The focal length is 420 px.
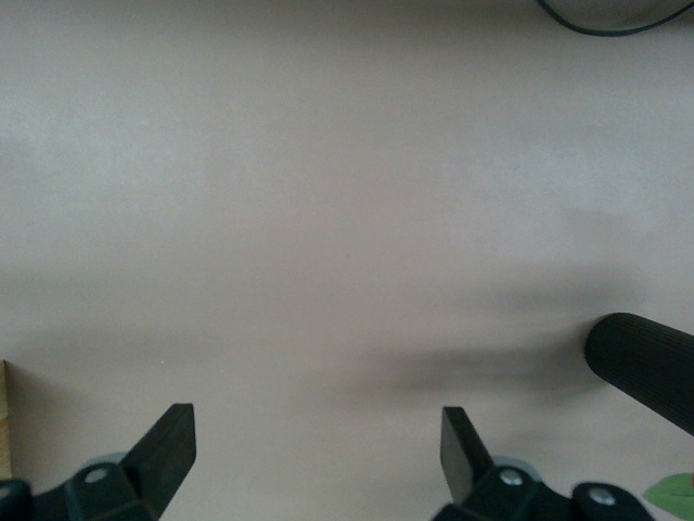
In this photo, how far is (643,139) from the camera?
0.537 meters

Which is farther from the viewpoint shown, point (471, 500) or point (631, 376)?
point (631, 376)

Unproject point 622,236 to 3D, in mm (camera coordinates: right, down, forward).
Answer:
(362, -35, 552)

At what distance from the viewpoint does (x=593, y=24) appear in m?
0.515

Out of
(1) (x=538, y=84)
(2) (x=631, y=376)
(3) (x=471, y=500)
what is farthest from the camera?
(1) (x=538, y=84)

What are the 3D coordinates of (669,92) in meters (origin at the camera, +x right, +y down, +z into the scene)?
(0.408, -0.216, 0.531)

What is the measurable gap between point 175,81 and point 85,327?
12.77 inches

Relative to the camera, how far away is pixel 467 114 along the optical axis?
1.708ft

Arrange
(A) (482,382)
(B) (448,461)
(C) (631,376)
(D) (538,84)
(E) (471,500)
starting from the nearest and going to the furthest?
(E) (471,500) → (B) (448,461) → (C) (631,376) → (D) (538,84) → (A) (482,382)

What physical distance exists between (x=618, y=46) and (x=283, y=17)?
16.37 inches

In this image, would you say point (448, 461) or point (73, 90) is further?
point (73, 90)

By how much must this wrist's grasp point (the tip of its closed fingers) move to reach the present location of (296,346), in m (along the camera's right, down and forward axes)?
(-0.058, 0.050, 0.382)

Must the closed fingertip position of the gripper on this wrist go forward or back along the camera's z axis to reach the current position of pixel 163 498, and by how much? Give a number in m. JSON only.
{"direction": "back", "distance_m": 0.043}

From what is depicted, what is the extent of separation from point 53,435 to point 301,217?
432 mm

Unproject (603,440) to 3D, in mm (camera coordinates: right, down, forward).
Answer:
(359, 251, 589)

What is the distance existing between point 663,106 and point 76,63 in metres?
0.724

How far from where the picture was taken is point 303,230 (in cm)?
52.7

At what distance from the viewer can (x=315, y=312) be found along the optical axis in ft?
1.776

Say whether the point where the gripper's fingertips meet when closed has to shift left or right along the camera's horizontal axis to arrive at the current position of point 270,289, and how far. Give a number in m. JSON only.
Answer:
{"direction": "left", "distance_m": 0.090}

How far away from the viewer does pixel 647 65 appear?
525mm

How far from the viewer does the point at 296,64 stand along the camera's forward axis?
501 millimetres

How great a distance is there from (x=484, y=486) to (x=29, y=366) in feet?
2.025

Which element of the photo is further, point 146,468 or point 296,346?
point 296,346

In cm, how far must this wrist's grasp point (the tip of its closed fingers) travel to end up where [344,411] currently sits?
42.1

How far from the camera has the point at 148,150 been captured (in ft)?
1.654

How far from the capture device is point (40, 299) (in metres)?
0.519

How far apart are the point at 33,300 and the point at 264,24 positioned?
44.2 cm
